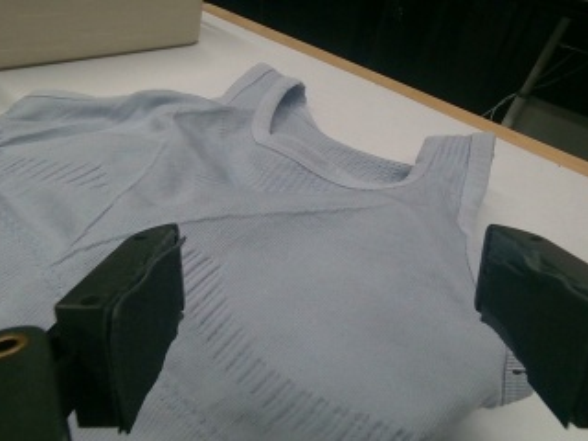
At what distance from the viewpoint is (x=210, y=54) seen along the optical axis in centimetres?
43.0

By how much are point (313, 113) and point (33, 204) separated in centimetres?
24.8

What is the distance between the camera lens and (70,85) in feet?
1.046

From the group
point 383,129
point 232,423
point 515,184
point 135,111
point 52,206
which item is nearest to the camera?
point 232,423

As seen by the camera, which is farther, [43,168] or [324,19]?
[324,19]

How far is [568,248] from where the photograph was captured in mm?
264

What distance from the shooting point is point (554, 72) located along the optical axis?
141.2 centimetres

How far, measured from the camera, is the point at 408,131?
364mm

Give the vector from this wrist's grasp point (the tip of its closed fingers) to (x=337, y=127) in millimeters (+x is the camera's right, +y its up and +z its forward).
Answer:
(28, 87, 233)

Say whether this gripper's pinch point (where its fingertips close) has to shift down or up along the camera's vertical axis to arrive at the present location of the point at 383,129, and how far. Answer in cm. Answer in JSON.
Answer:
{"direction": "up", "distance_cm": 8.8}

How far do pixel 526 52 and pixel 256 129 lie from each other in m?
1.684

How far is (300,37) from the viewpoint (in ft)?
5.040

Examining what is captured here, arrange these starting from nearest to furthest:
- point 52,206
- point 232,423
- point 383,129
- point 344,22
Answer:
point 232,423 < point 52,206 < point 383,129 < point 344,22

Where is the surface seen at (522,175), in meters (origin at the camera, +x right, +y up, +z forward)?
(0.194, 0.038, 0.336)

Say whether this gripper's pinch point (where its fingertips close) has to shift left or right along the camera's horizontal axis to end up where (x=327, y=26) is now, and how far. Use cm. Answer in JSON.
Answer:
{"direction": "right", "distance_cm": 11.9}

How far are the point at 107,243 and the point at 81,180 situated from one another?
0.043 m

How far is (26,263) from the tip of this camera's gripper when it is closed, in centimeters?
11.1

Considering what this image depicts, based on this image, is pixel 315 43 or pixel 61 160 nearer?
pixel 61 160

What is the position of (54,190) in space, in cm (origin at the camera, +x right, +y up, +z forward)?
(-10.3, 1.3, 17.2)

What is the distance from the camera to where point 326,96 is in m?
0.393

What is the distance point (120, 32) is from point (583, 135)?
159.6 centimetres

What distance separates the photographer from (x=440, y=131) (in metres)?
0.376

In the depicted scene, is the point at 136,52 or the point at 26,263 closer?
the point at 26,263

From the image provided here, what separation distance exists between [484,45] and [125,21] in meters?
1.659

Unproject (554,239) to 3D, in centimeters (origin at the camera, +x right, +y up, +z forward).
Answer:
(17.6, -1.3, 26.8)

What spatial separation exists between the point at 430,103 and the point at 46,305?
1.539 ft

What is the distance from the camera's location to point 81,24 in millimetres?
339
